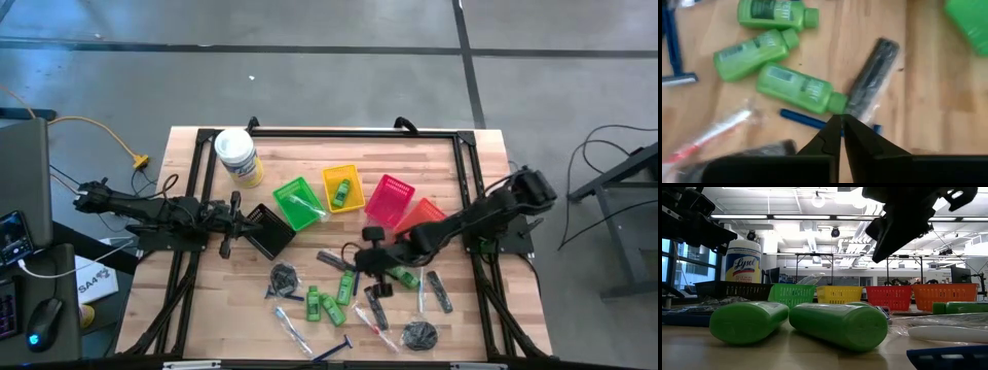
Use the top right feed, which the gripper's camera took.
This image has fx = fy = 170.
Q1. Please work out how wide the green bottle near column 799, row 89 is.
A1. I'd estimate 0.034 m.

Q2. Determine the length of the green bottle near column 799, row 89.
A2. Probably 0.100 m.

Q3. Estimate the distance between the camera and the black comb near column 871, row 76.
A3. The depth is 0.204 m.

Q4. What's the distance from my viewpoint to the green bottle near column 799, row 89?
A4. 0.174 m.

